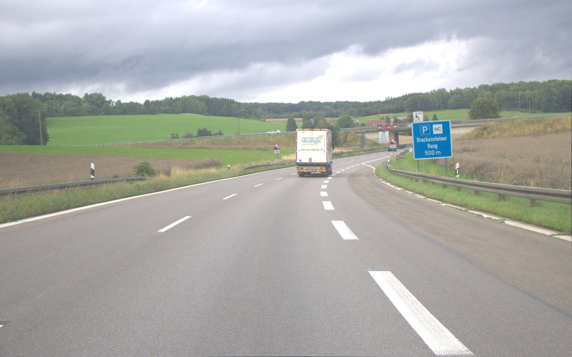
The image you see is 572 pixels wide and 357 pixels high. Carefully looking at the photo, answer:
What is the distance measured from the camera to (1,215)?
23.9 m

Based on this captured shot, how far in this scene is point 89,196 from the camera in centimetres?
3335

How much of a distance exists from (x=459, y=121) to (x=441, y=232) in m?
45.2

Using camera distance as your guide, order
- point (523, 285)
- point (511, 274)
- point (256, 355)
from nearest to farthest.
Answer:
point (256, 355), point (523, 285), point (511, 274)

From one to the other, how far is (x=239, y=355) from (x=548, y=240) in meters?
12.1

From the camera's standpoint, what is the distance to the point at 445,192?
130ft

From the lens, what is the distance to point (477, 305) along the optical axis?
10.9 meters

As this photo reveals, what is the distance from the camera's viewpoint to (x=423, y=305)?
35.8ft

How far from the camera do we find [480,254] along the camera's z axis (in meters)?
16.6

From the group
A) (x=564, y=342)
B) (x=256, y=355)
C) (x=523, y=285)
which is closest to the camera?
(x=256, y=355)

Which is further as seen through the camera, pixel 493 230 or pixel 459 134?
pixel 459 134

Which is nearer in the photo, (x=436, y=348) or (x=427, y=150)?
(x=436, y=348)

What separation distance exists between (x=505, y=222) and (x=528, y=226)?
1.49 metres

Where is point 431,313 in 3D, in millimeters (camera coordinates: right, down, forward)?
(1485, 1381, 10259)

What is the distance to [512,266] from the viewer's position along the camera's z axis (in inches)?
568

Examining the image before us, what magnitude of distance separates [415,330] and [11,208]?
57.2ft

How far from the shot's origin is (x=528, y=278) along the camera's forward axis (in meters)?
13.3

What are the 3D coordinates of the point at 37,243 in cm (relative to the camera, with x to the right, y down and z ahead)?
(-437, 122, 1810)

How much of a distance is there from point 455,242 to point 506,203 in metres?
11.4

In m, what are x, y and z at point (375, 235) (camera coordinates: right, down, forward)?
(1.84, 1.22, 20.56)

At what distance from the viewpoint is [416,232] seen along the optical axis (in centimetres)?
2151

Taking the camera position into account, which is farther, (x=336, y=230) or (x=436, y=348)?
(x=336, y=230)

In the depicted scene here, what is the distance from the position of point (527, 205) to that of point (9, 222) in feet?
43.8
